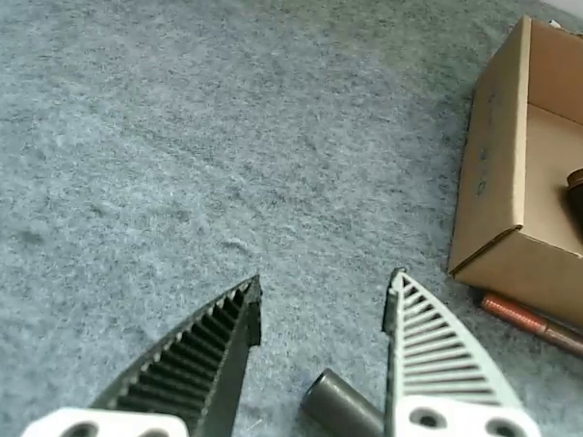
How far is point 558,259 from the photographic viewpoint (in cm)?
17.5

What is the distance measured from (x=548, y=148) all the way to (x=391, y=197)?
0.382 ft

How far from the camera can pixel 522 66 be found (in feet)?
0.73

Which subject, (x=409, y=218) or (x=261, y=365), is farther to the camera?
(x=409, y=218)

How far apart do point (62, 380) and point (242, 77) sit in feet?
0.59

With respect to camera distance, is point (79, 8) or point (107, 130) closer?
point (107, 130)

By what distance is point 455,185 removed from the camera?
24.4cm

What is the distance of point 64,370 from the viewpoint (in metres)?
0.16

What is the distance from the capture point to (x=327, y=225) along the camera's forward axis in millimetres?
214

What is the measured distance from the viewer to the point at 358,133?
25.0 centimetres

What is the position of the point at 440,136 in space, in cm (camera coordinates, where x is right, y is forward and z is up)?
(8.9, 26.2, 4.9)

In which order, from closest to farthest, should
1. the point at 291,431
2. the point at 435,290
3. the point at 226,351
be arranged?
the point at 226,351 → the point at 291,431 → the point at 435,290

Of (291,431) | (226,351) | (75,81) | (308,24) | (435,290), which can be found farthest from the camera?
(308,24)

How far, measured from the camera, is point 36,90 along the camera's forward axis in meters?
0.22

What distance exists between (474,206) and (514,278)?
37 mm

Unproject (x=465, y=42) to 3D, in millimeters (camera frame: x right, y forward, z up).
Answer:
(124, 315, 125)

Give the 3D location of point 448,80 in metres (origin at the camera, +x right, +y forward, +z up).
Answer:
(0.103, 0.290, 0.091)

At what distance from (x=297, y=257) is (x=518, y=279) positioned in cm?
9.8

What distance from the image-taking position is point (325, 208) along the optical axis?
0.22 metres

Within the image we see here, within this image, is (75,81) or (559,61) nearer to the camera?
(75,81)

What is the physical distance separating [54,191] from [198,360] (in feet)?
0.46

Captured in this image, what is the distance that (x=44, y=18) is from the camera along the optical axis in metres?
0.25

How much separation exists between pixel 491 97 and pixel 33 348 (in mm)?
252
